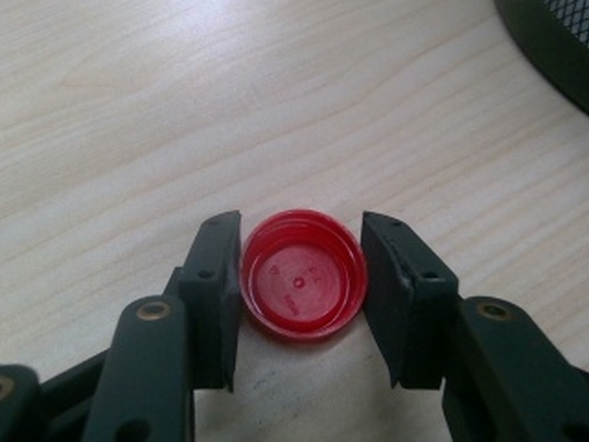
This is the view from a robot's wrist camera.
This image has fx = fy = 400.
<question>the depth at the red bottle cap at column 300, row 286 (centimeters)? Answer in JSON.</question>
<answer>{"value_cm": 9.1}</answer>
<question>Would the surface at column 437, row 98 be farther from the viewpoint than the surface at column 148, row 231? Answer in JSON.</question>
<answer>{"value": true}</answer>
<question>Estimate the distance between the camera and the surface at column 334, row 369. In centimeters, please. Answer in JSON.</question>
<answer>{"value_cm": 10.4}</answer>
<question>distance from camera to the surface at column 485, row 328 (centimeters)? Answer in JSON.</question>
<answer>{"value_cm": 6.6}</answer>
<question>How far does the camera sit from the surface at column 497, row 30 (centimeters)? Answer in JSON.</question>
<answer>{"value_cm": 16.2}</answer>
